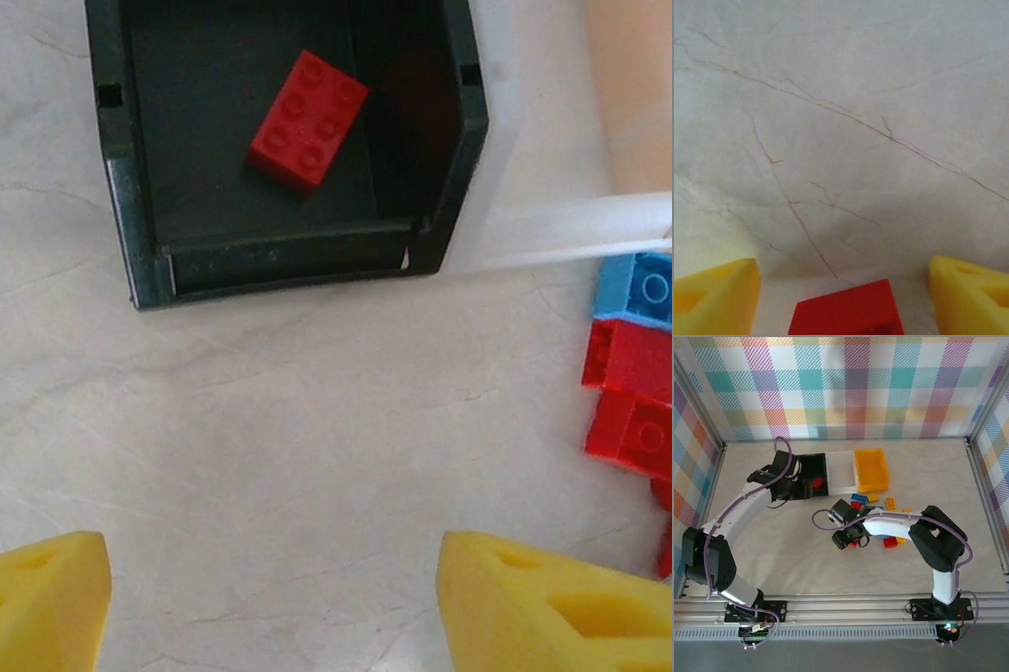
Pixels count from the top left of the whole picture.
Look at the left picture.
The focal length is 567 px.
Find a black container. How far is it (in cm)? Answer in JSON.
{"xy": [142, 218], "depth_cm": 17.9}
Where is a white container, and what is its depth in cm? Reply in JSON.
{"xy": [567, 218], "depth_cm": 22.3}
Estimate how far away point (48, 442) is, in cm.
22.7
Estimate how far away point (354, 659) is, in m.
0.24
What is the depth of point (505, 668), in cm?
6.8
